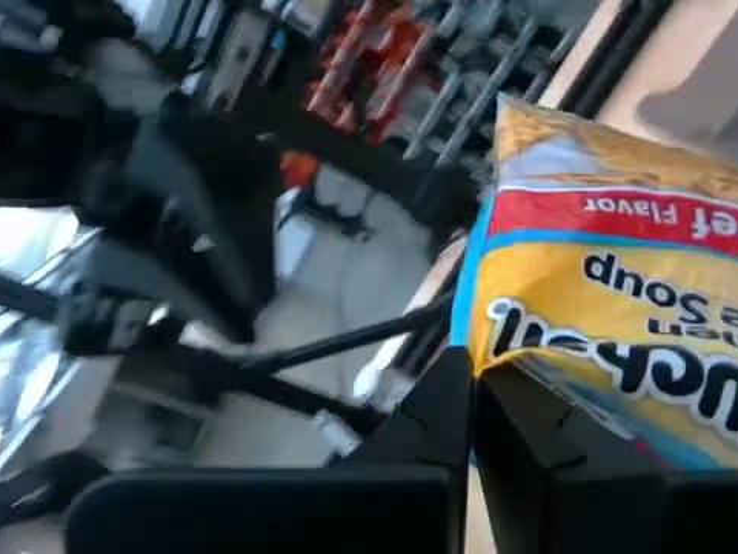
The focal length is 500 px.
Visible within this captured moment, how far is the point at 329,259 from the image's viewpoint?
197.94 inches

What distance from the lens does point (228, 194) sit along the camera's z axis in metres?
0.203

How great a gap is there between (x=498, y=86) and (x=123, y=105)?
84.34 inches

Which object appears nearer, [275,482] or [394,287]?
[275,482]

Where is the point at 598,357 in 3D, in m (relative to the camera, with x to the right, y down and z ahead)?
(0.043, 0.015, 0.088)

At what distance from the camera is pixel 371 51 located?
2104 millimetres

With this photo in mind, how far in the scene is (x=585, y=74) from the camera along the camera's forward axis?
63.2 centimetres

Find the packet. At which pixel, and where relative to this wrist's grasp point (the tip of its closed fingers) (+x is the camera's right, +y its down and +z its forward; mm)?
[661,325], offset (36, -10, -16)

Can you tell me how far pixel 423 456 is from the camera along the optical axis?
0.195ft

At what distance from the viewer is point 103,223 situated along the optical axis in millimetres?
223

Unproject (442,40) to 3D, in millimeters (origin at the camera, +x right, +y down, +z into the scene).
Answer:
(311, -993, 2060)

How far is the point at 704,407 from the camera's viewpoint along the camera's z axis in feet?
0.277

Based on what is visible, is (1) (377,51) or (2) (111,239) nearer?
(2) (111,239)

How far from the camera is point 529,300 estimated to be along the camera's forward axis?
0.095 meters

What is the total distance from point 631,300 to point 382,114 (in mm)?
2252

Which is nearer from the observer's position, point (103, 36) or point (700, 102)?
point (103, 36)

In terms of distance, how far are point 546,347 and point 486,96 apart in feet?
7.354

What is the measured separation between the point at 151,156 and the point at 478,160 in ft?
7.290
